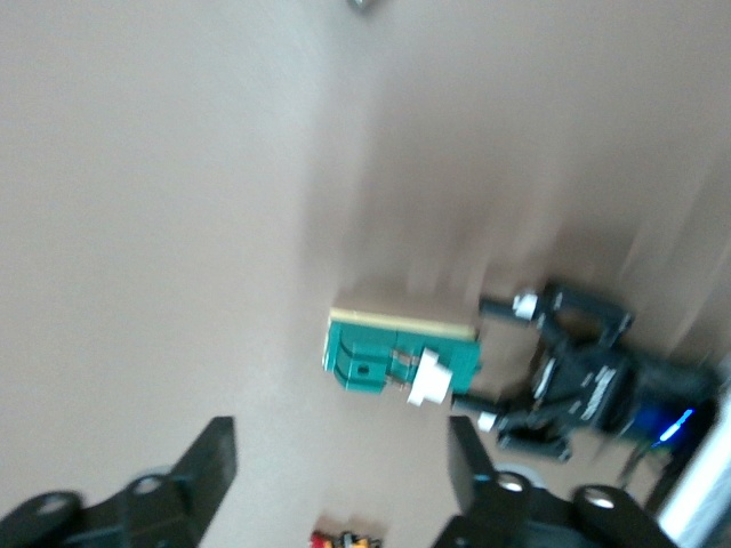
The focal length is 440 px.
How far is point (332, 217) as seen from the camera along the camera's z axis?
0.326 meters

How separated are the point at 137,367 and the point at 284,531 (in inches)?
9.12

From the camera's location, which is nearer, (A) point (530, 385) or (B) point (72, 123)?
(B) point (72, 123)

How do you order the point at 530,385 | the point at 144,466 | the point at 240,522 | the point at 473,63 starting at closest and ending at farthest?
the point at 473,63 → the point at 530,385 → the point at 144,466 → the point at 240,522

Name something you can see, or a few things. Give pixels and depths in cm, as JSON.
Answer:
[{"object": "switch", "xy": [399, 353], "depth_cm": 32.7}]

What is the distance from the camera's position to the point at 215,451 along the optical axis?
13.5 cm

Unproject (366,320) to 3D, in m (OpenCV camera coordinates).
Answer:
(-0.002, 0.035, 0.348)

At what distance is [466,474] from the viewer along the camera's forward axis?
12.3 cm

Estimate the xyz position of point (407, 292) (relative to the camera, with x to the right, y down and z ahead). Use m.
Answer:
(0.031, 0.014, 0.351)

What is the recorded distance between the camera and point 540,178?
1.043 feet

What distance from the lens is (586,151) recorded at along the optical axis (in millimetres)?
311

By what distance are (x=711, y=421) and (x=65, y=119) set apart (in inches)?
19.23

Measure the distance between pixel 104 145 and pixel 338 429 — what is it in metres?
0.296

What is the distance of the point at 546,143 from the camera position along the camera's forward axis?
0.308 metres

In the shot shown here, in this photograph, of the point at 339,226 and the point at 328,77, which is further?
the point at 339,226

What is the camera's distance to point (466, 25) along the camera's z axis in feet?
0.913

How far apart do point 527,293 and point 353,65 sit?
0.215 m

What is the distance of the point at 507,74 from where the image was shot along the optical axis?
0.290 m
